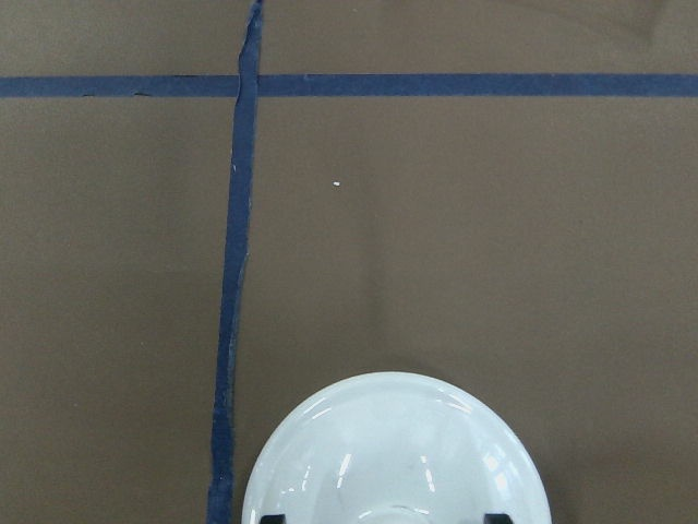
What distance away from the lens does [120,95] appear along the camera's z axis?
22.1 cm

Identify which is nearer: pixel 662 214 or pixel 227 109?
pixel 662 214

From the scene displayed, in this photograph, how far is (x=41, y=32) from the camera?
0.229 m

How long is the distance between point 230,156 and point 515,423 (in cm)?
15.5

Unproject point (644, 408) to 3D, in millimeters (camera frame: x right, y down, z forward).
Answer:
(109, 53, 187)

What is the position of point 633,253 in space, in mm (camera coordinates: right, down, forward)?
(109, -4, 194)

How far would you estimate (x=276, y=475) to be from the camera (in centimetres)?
18.1

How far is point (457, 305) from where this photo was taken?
19.7cm

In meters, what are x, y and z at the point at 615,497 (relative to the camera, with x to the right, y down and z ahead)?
(0.096, 0.084, 0.183)

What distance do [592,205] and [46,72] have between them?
9.48 inches

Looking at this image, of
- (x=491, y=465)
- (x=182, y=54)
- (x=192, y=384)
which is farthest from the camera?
(x=182, y=54)

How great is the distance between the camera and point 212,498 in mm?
194

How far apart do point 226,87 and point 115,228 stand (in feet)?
0.249

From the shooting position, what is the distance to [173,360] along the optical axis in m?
0.202

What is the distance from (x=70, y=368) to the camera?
0.674 feet

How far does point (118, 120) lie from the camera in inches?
8.64

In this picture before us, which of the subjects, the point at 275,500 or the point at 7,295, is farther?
the point at 7,295

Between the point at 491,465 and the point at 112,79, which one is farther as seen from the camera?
the point at 112,79

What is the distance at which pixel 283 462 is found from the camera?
0.596 ft

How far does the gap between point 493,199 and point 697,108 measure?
0.089 meters

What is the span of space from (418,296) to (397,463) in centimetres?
6.2

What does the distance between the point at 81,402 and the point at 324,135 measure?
146mm

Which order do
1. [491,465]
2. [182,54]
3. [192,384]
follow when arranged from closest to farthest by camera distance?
[491,465] → [192,384] → [182,54]
